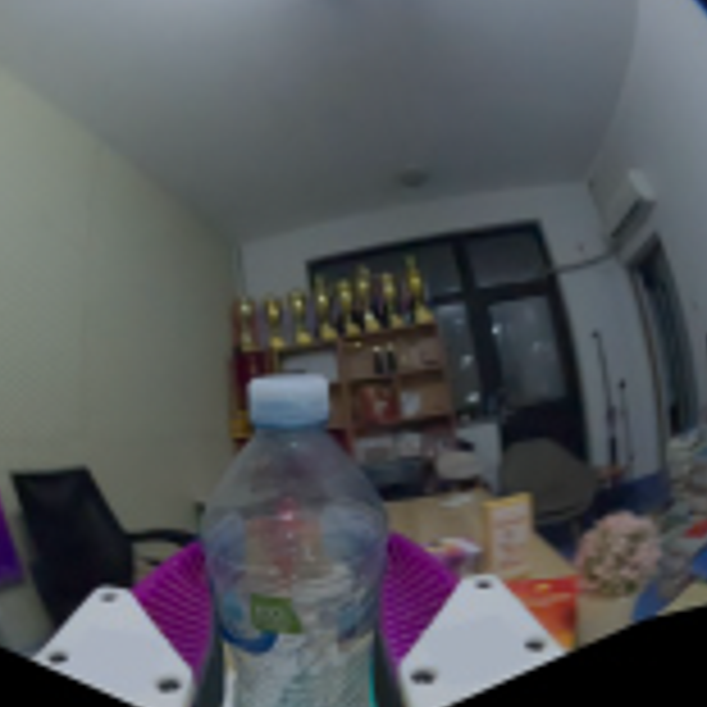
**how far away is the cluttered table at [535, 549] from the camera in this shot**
0.6 metres.

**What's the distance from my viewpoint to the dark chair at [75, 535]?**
1.2 metres.

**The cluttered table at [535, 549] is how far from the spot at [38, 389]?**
2.0 metres.

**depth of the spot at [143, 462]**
2.1 metres.

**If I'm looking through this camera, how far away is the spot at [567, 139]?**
2.7 metres.

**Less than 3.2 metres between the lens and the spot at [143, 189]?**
Yes.

